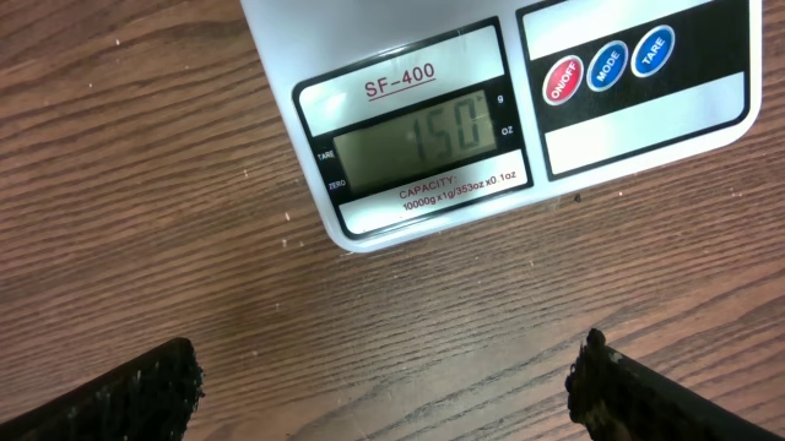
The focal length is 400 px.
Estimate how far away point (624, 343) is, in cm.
16.6
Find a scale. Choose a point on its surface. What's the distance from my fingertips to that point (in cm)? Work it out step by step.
Where the fingertips would meet: at (390, 362), depth ≈ 9.5 cm
Scale: at (470, 105), depth ≈ 12.9 cm
Forward = object depth − fingertip depth = 12.9 − 9.5 = 3.4 cm
Right of the fingertips ≈ 2.6 cm
Down from the fingertips ≈ -7.1 cm
Distance = √(forward² + right² + down²) = √(3.4² + 2.6² + (-7.1)²) = 8.3 cm
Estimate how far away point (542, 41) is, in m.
0.123
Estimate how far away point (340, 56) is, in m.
0.123
